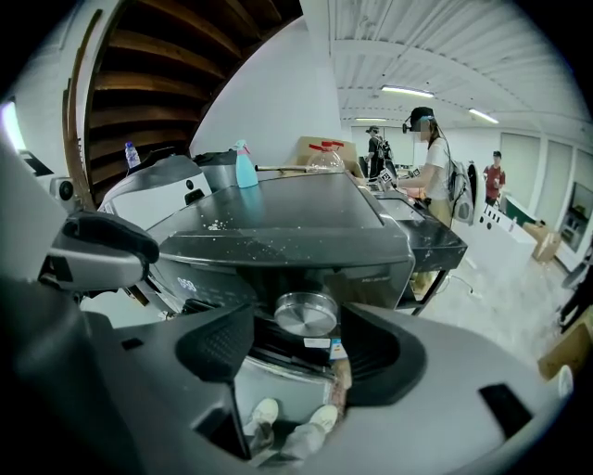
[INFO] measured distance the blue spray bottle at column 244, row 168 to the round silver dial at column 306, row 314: 55 cm.
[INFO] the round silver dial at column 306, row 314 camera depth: 12 cm.
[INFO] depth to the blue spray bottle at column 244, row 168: 50 cm.
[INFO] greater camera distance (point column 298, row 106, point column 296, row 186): Point column 298, row 106.
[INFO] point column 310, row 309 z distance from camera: 12 cm.
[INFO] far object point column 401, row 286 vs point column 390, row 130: Point column 390, row 130.
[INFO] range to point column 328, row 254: 12 cm.
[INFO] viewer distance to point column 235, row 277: 14 cm.
